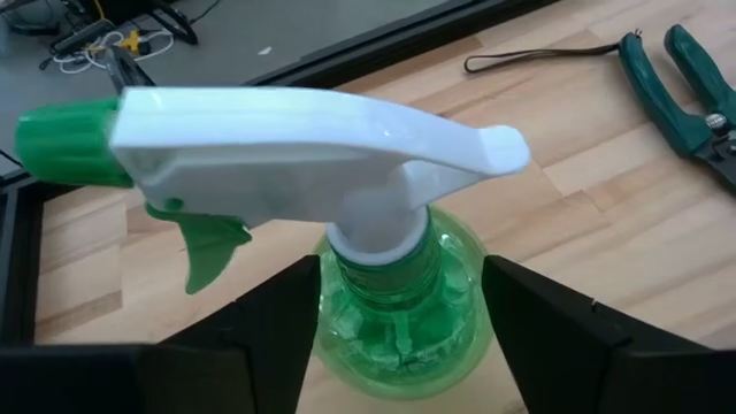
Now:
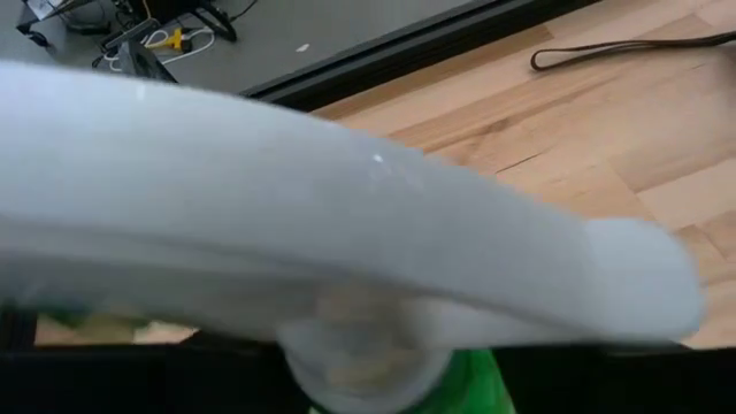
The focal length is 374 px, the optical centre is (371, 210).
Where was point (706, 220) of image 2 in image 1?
[590, 186]
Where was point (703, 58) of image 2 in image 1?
[594, 63]
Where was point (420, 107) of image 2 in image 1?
hidden
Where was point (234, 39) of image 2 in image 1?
[194, 42]
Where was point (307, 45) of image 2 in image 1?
[269, 48]
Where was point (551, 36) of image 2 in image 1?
[480, 45]
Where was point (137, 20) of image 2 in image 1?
[88, 20]
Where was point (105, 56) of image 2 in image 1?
[54, 58]
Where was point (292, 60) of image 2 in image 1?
[257, 64]
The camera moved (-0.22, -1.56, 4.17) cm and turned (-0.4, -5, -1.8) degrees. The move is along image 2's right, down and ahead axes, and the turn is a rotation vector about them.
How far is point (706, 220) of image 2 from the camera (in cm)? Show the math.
Match in image 1: (590, 186)
Lens distortion: small
With the camera's turn undone = (590, 186) rotated by (0.4, 5, 1.8) degrees = (637, 190)
Disparity in x = 637 - 706 = -69 px
Pixels from centre = 637 - 371 = 266 px
Depth = (focal length * move right - pixels from centre * move ahead) / disparity = (374 * (-0.22) - 266 * 4.17) / (-69) = (-82.28 - 1109.22) / (-69) = -1191.5 / (-69) = 17.3 cm
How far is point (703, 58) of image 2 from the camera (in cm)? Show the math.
Match in image 1: (594, 63)
Lens distortion: small
With the camera's turn undone = (594, 63) rotated by (0.4, 5, 1.8) degrees = (646, 59)
Disparity in x = 646 - 703 = -57 px
Pixels from centre = 646 - 371 = 275 px
Depth = (focal length * move right - pixels from centre * move ahead) / disparity = (374 * (-0.22) - 275 * 4.17) / (-57) = (-82.28 - 1146.75) / (-57) = -1229.03 / (-57) = 21.6 cm
